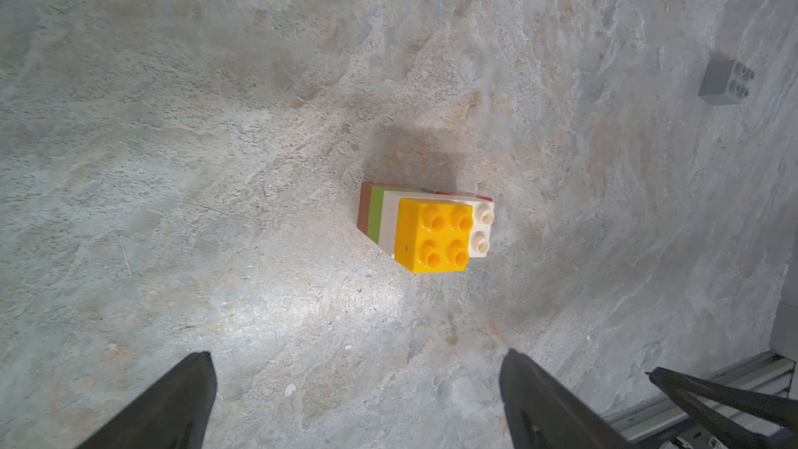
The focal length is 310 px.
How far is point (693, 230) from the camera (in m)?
0.34
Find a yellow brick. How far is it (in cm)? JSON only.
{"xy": [433, 225], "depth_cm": 14.5}
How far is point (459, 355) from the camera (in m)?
0.26
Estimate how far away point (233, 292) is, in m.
0.19
